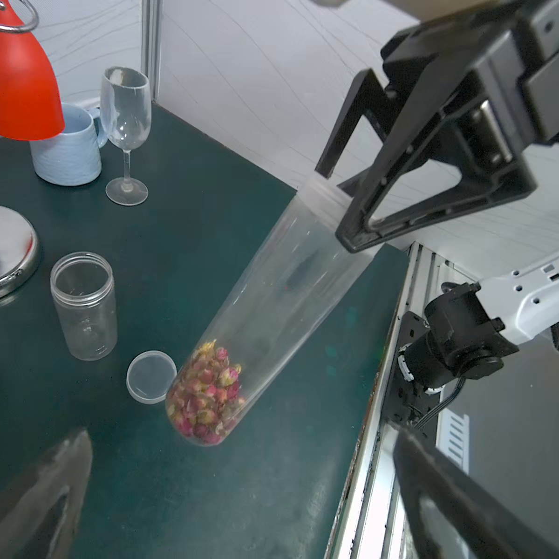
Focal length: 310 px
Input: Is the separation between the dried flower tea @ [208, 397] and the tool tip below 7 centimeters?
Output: No
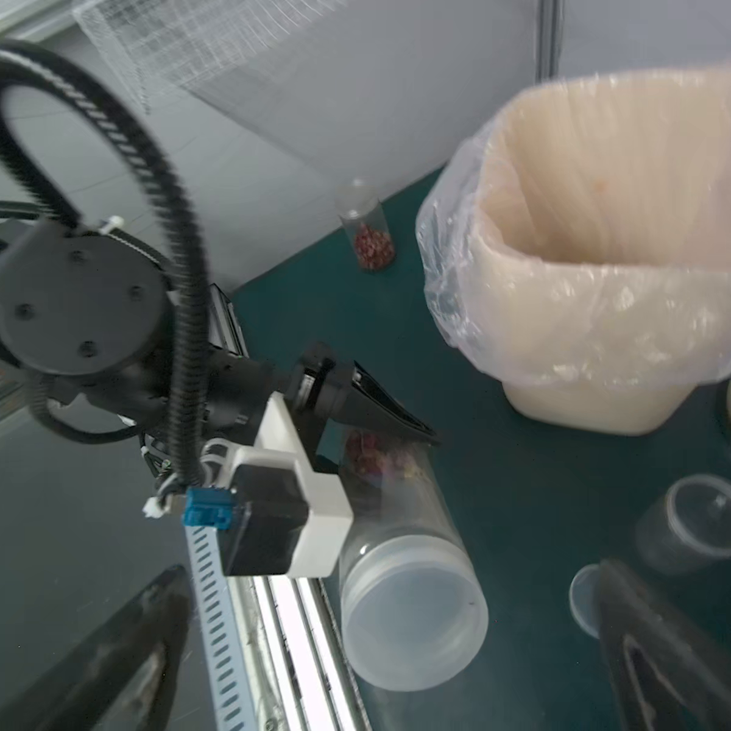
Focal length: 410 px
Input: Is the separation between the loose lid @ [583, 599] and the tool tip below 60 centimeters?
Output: Yes
